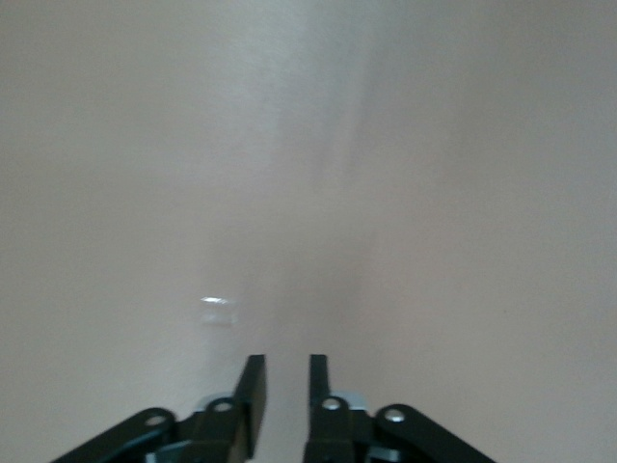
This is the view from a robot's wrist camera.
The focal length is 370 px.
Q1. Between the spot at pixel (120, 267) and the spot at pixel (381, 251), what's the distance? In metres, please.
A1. 0.208 metres

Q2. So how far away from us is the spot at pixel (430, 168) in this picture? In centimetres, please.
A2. 30.2 centimetres

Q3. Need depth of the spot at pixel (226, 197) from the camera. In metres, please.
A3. 0.290 metres

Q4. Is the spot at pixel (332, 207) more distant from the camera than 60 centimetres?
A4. no

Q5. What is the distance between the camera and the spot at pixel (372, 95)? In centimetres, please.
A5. 28.9 centimetres

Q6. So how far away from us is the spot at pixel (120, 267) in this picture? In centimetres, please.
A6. 29.1 centimetres

